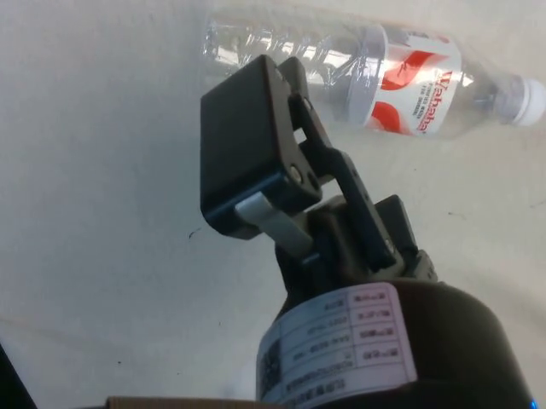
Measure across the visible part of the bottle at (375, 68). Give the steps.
Physical span ≈ 6.6 cm
Opposite edges: (364, 126), (385, 23)
Span in pixels = √((385 - 364)² + (126 - 23)²) = 105 px
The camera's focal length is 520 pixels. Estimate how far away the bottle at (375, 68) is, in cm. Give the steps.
Distance from the camera = focal length × physical span / span in pixels = 520 × 6.6 / 105 = 32.7 cm
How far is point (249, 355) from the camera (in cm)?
57.7
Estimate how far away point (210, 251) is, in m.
0.479
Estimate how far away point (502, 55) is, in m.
0.367
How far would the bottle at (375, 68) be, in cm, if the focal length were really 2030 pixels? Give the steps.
Distance from the camera = focal length × physical span / span in pixels = 2030 × 6.6 / 105 = 127.6 cm
